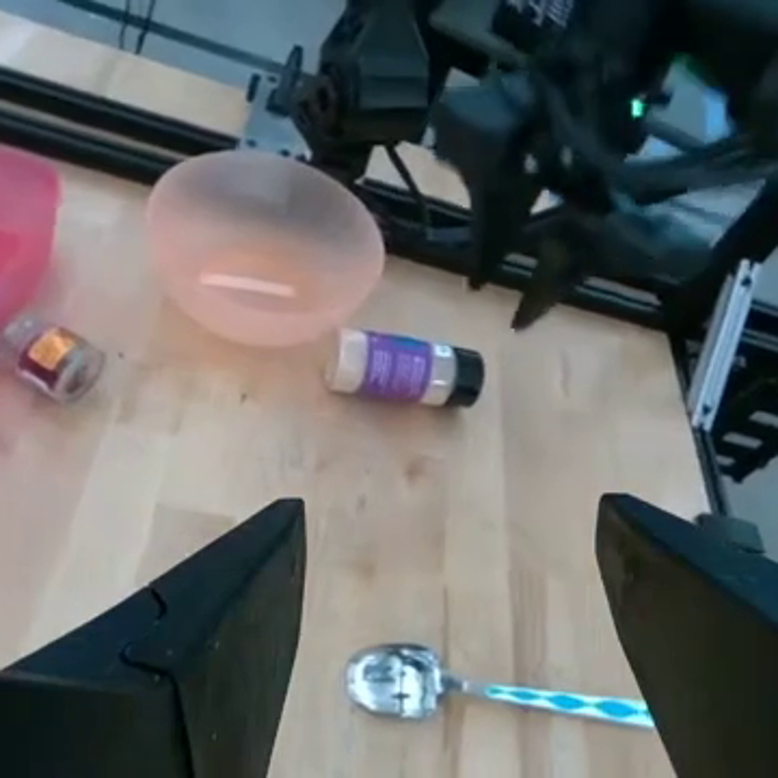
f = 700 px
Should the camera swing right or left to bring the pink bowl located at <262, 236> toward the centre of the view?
left
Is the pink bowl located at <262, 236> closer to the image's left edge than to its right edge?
yes
